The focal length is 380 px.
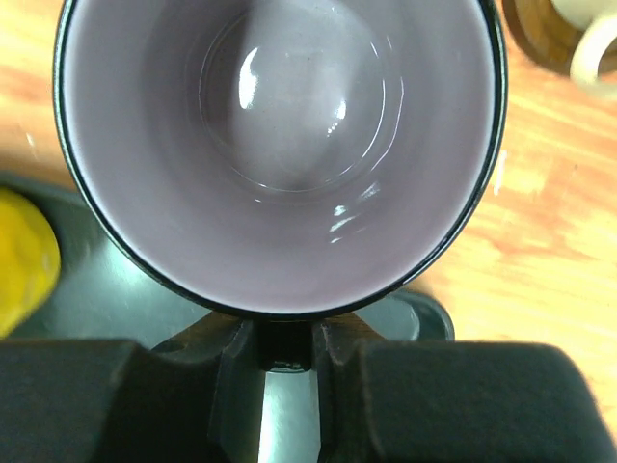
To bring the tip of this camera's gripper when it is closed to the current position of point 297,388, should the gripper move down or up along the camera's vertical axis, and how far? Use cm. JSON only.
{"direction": "down", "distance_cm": 9.3}

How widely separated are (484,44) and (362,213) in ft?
0.180

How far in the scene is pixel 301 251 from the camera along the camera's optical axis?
0.111m

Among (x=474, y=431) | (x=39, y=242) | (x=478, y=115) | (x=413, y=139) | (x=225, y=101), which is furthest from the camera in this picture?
(x=39, y=242)

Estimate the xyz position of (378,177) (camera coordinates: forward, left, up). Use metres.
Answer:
(0.125, -0.024, 0.017)

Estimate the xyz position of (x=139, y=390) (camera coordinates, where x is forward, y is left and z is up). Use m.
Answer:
(0.036, 0.016, -0.016)

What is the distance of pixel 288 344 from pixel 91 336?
0.620ft

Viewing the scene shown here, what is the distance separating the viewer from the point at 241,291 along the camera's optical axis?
0.307 ft

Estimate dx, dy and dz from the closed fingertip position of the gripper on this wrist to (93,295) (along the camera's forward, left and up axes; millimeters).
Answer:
(83, 126, -22)

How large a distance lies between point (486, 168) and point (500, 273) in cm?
19.9

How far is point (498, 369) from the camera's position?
3.2 centimetres

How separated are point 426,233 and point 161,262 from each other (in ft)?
0.208

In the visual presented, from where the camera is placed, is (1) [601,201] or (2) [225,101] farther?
(1) [601,201]

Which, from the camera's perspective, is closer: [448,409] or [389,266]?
[448,409]

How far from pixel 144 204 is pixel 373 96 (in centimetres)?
9.2

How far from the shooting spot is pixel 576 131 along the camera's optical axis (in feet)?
0.756

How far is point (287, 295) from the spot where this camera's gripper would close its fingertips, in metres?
0.056

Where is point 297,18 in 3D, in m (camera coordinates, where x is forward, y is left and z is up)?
(0.139, 0.003, 0.078)

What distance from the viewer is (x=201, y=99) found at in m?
0.133

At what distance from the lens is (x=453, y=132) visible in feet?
0.309

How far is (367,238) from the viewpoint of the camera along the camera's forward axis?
0.105 m

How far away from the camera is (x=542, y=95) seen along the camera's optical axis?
0.729ft

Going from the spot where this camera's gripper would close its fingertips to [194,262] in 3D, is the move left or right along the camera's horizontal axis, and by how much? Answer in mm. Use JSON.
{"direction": "left", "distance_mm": 22}

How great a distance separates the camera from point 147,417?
3.8 cm

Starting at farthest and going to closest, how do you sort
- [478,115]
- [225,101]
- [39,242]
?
[39,242], [225,101], [478,115]

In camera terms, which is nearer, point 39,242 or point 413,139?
point 413,139

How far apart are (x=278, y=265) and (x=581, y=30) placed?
223mm
